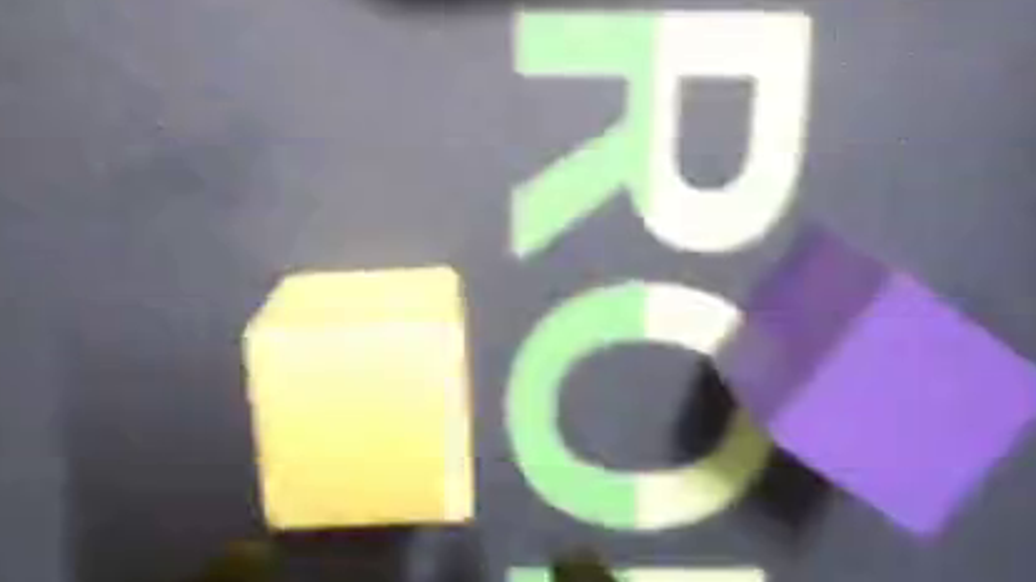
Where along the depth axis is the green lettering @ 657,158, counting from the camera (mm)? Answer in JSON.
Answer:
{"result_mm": 141}
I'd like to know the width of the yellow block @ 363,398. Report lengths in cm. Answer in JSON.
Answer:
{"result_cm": 2.9}
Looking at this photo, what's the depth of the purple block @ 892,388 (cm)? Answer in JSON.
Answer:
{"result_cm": 11.7}
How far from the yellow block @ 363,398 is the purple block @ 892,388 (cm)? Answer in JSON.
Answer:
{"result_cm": 7.1}
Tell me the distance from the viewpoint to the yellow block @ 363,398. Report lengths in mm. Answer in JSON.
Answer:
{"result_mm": 115}
